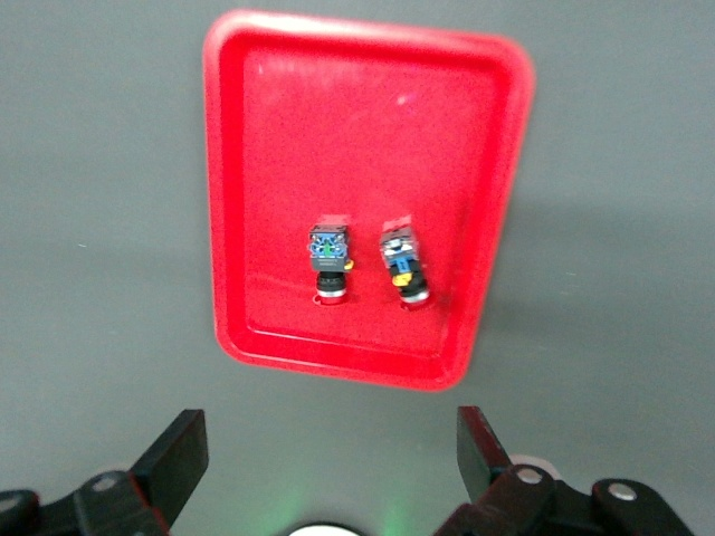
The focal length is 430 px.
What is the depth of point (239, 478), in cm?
58.4
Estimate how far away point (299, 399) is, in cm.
51.8
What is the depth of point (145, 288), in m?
0.481
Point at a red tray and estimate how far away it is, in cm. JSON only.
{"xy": [371, 123], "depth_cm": 38.5}
